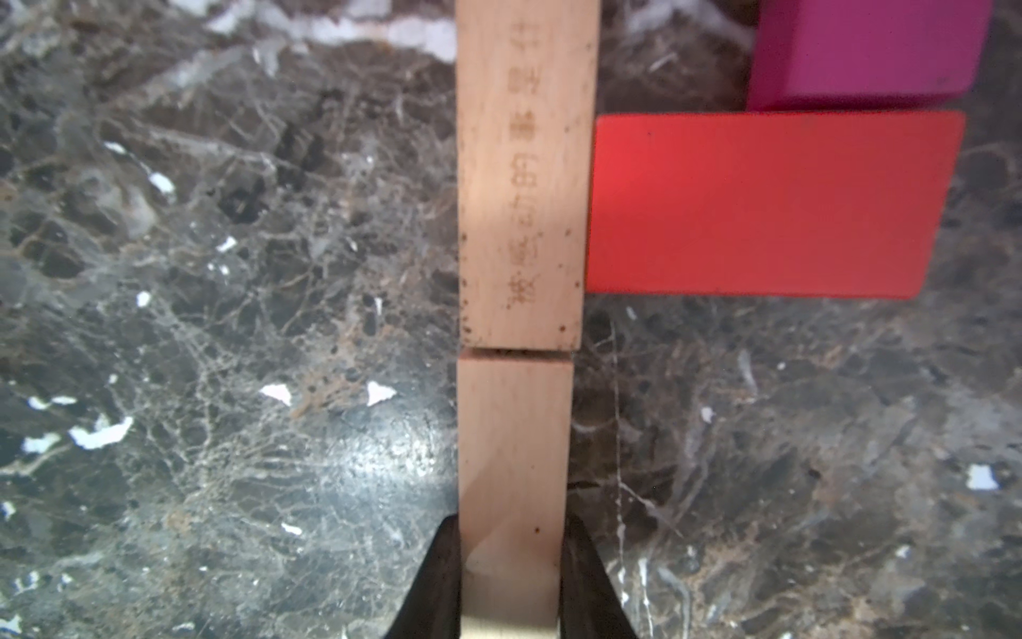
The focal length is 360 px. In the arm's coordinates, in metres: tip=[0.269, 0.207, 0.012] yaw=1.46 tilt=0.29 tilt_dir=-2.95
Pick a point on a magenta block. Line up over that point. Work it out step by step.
Magenta block: pixel (842, 54)
Going straight down, the gripper lands at: (507, 533)
Error right in the picture ≈ 0.055 m
Error up in the picture ≈ 0.099 m
Picture right, in the arm's axes = (cos(yaw), sin(yaw)) = (cos(1.46), sin(1.46)) = (0.111, 0.994)
Picture up, in the arm's axes = (-sin(yaw), cos(yaw)) = (-0.994, 0.111)
Move = error right × picture right + error up × picture up = 0.055 × (0.111, 0.994) + 0.099 × (-0.994, 0.111) = (-0.092, 0.066) m
Goal = tip + move = (0.269, 0.207) + (-0.092, 0.066) = (0.177, 0.273) m
Length of the move = √((-0.092)² + 0.066²) = 0.113 m
Lined up already (within 0.02 m)? 0.113 ≥ 0.02, so no
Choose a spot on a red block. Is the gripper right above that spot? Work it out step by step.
Red block: pixel (740, 203)
Going straight down, the gripper lands at: (507, 533)
Error right in the picture ≈ 0.043 m
Error up in the picture ≈ 0.077 m
Picture right, in the arm's axes = (cos(yaw), sin(yaw)) = (cos(1.46), sin(1.46)) = (0.111, 0.994)
Picture up, in the arm's axes = (-sin(yaw), cos(yaw)) = (-0.994, 0.111)
Move = error right × picture right + error up × picture up = 0.043 × (0.111, 0.994) + 0.077 × (-0.994, 0.111) = (-0.072, 0.051) m
Goal = tip + move = (0.269, 0.207) + (-0.072, 0.051) = (0.197, 0.258) m
Length of the move = √((-0.072)² + 0.051²) = 0.088 m
Lined up (within 0.02 m)? 0.088 ≥ 0.02, so no
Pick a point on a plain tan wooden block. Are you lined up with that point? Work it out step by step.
Plain tan wooden block: pixel (527, 43)
Going straight down, the gripper lands at: (507, 533)
Error right in the picture ≈ 0.004 m
Error up in the picture ≈ 0.101 m
Picture right, in the arm's axes = (cos(yaw), sin(yaw)) = (cos(1.46), sin(1.46)) = (0.111, 0.994)
Picture up, in the arm's axes = (-sin(yaw), cos(yaw)) = (-0.994, 0.111)
Move = error right × picture right + error up × picture up = 0.004 × (0.111, 0.994) + 0.101 × (-0.994, 0.111) = (-0.100, 0.015) m
Goal = tip + move = (0.269, 0.207) + (-0.100, 0.015) = (0.169, 0.222) m
Length of the move = √((-0.100)² + 0.015²) = 0.101 m
Lined up (within 0.02 m)? 0.101 ≥ 0.02, so no
